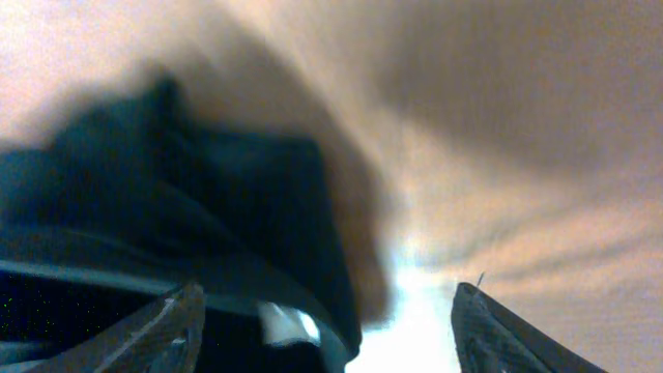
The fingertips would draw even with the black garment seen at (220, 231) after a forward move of 11 cm.
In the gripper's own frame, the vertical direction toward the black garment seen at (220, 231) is down.
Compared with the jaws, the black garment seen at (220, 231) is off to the left.
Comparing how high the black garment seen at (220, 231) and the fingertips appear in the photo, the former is higher.
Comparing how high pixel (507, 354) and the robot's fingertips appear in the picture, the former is lower.
